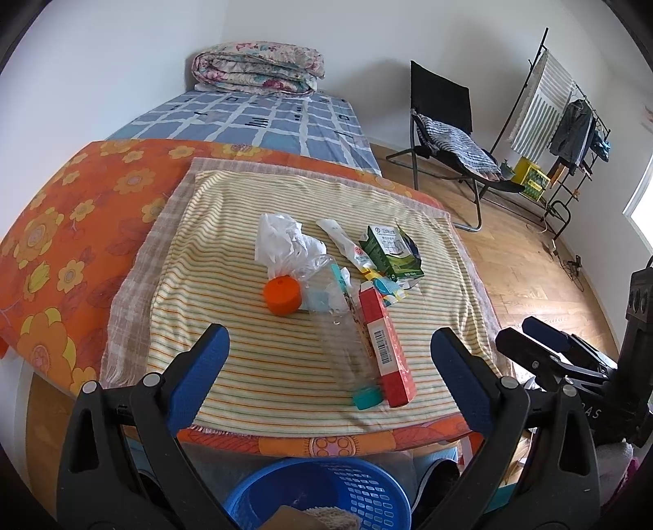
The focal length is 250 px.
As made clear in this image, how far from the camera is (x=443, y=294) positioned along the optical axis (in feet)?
1.371

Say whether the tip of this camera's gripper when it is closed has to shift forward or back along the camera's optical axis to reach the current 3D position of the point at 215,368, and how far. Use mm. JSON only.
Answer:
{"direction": "back", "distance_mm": 37}

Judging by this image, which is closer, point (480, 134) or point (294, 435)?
point (294, 435)

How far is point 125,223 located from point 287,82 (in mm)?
1189

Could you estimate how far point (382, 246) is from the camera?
377 millimetres

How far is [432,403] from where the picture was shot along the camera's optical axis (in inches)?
10.89

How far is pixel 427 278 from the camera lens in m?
0.432

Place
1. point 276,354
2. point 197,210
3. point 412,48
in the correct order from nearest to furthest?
1. point 276,354
2. point 197,210
3. point 412,48

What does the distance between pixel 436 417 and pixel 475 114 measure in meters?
2.173

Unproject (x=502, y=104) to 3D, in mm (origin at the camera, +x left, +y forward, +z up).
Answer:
(-1471, 1440, 1289)

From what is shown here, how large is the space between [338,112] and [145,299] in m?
1.293

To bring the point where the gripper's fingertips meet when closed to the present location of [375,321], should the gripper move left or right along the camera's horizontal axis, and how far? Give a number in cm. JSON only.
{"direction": "right", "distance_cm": 5.1}

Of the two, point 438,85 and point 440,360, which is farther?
point 438,85

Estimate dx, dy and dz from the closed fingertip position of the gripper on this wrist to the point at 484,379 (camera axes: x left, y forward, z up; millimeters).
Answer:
(-55, -62, -8)

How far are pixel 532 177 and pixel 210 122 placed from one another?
2262mm

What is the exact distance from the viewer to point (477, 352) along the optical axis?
0.346m

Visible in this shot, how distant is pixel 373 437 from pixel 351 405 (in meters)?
0.051

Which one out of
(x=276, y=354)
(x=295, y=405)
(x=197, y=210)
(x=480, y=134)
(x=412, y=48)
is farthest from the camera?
(x=480, y=134)

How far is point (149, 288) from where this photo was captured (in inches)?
10.35

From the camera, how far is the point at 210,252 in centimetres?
33.3

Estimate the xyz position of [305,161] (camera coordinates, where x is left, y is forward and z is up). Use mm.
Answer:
(58, 617, 247)

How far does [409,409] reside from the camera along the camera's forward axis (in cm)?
26.6

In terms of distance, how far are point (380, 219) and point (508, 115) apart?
82.19 inches

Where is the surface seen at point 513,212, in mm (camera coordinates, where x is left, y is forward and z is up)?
(-1714, 1839, 413)

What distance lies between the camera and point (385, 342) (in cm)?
24.6

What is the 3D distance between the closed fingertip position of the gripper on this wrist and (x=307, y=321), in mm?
187

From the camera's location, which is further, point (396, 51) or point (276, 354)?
point (396, 51)
